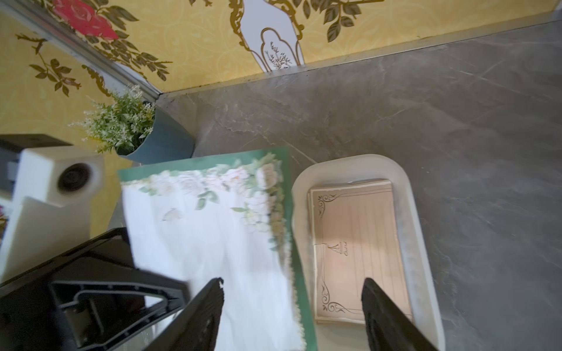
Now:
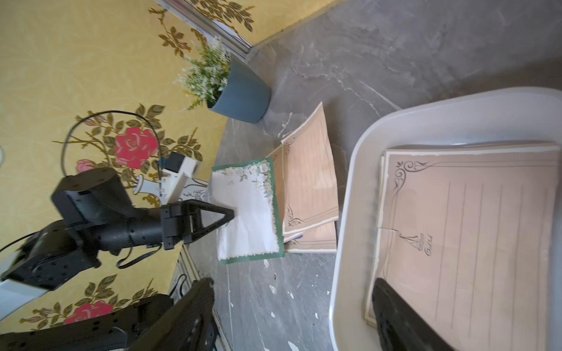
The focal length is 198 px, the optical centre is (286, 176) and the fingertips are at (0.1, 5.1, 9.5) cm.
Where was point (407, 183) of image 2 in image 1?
[326, 210]
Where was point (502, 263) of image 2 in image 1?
[381, 248]
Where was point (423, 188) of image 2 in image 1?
[335, 212]
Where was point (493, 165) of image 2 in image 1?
[367, 193]
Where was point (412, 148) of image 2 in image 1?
[326, 186]
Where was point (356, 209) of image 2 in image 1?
[298, 234]
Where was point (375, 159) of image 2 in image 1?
[304, 195]
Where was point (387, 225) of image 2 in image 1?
[319, 241]
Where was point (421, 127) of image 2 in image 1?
[330, 173]
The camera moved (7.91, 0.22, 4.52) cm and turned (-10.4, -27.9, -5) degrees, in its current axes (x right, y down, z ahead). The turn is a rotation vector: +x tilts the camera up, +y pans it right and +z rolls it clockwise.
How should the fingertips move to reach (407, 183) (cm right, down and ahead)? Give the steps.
Match in image 1: (326, 210)
Lens distortion: small
Corrected for the turn = (326, 210) rotated by (10.4, 27.9, 5) degrees = (443, 186)
Disparity in x = 443 − 407 = 36 px
Pixels from centre = 443 − 286 = 157 px
Depth = (focal length × move right − pixels from centre × move ahead) / disparity = (198 × 7.91 − 157 × 4.52) / 36 = (1566.18 − 709.64) / 36 = 856.54 / 36 = 23.8 cm
Right of the camera = (x − centre x) × depth / focal length = (407 − 286) × 23.8 / 198 = 14.5 cm
Down from the camera = (y − centre y) × depth / focal length = (183 − 176) × 23.8 / 198 = 0.8 cm
From the fingertips = (right, down, depth) − fingertips = (14.5, 0.8, 23.8) − (0.1, 5.1, 9.5) = (14.4, -4.3, 14.3) cm
Between the fingers? no
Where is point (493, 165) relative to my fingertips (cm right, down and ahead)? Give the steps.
Match in image 1: (367, 193)
Lens distortion: small
Corrected for the turn = (367, 193) rotated by (10.4, 27.9, 5) degrees = (521, 171)
Disparity in x = 521 − 493 = 28 px
Pixels from centre = 521 − 286 = 235 px
Depth = (focal length × move right − pixels from centre × move ahead) / disparity = (198 × 7.91 − 235 × 4.52) / 28 = (1566.18 − 1062.2) / 28 = 503.98 / 28 = 18.0 cm
Right of the camera = (x − centre x) × depth / focal length = (493 − 286) × 18.0 / 198 = 18.8 cm
Down from the camera = (y − centre y) × depth / focal length = (165 − 176) × 18.0 / 198 = -1.0 cm
From the fingertips = (right, down, depth) − fingertips = (18.8, -1.0, 18.0) − (0.1, 5.1, 9.5) = (18.7, -6.1, 8.5) cm
Between the fingers? no
